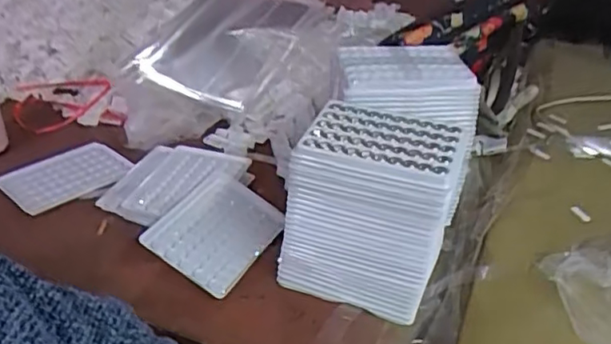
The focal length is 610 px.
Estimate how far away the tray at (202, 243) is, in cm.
59.4
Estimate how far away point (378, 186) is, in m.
0.518
